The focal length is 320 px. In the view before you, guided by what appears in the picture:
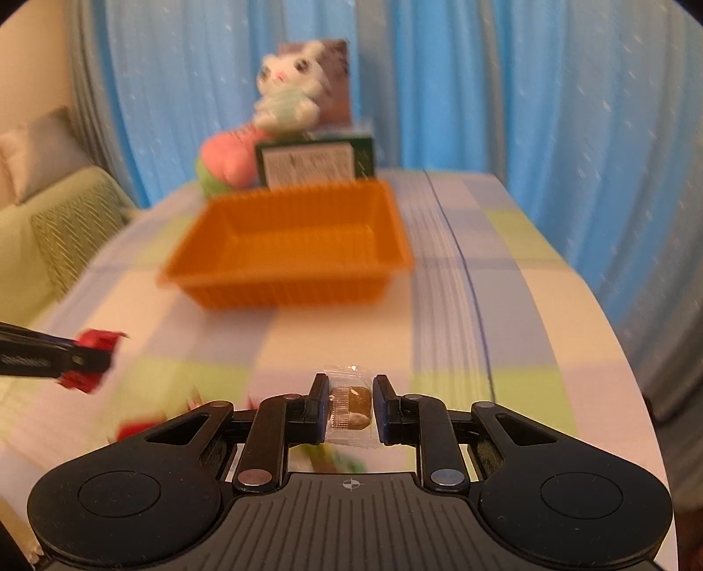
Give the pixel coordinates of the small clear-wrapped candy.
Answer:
(351,406)

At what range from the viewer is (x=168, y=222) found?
0.577 m

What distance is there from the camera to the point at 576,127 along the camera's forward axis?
21.83 inches

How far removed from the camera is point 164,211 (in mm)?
622

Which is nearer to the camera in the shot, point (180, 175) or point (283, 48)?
point (283, 48)

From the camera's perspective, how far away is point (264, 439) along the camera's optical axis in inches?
2.80

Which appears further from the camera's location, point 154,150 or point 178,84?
point 154,150

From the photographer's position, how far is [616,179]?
574mm

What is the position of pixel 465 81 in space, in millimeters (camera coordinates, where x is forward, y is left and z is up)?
(616, -273, 528)

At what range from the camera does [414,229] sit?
0.480 metres

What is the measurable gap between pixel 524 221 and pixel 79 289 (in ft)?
2.543

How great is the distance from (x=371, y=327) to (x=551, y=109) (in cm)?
72.0

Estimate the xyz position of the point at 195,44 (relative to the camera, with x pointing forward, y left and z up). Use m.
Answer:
(0.713, 0.496, 0.827)

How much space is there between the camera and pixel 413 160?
0.793m

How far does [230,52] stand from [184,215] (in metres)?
0.549

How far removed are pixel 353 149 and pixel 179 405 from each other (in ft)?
1.458

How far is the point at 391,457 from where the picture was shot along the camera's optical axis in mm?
219

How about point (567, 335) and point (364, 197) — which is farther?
point (364, 197)
